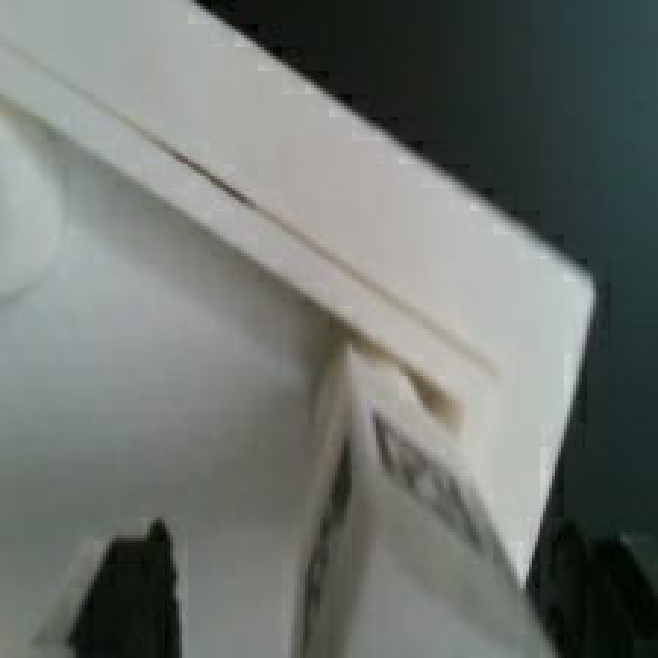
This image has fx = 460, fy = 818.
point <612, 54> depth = 15 centimetres.
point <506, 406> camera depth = 13 centimetres.
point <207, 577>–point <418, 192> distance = 10 centimetres.
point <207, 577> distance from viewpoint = 16 centimetres.
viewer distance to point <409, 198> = 12 centimetres.
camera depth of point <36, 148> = 13 centimetres.
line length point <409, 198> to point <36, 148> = 11 centimetres.
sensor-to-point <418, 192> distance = 12 centimetres.
